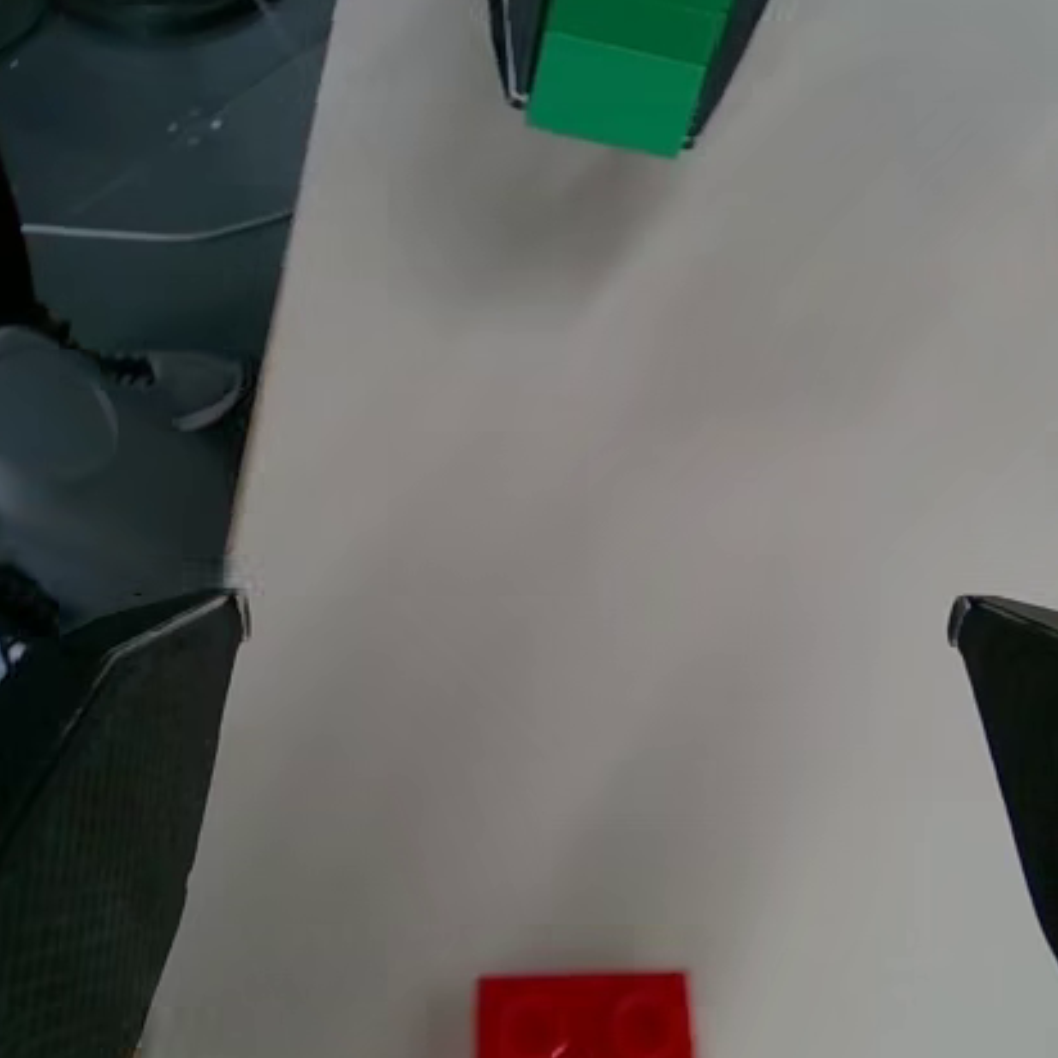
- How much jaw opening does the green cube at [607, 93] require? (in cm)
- 1.8 centimetres
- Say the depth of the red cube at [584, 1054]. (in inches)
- 5.6 inches
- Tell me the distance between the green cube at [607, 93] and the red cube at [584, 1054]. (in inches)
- 6.3 inches
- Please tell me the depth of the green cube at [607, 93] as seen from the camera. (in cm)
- 18.5 centimetres
